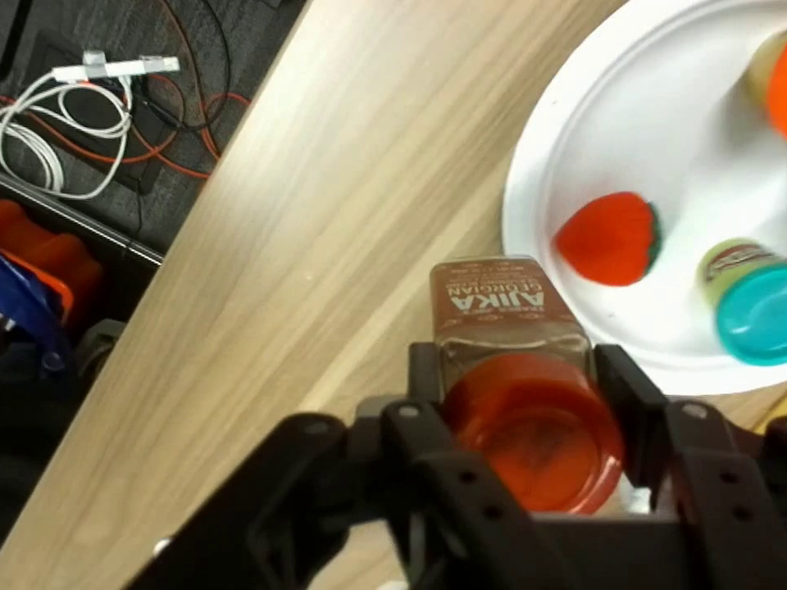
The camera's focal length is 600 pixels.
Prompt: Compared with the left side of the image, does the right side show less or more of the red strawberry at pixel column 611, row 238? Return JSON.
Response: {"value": "more"}

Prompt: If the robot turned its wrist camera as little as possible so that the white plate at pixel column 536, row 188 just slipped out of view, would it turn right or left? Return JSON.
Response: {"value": "left"}

